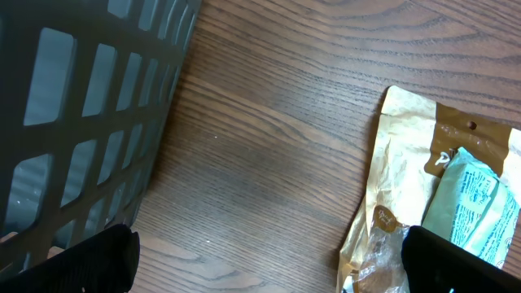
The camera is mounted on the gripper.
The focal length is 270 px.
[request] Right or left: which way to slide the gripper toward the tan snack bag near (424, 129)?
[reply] Right
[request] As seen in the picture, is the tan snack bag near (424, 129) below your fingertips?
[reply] No
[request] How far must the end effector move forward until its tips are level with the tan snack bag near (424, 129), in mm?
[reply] 129mm
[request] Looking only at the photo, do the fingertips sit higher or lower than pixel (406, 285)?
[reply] Higher
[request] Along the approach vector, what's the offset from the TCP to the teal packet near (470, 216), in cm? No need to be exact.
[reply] 8cm
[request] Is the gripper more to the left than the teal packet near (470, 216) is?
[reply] Yes
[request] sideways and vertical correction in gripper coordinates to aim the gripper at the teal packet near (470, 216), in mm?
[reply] 155mm to the right and 59mm down
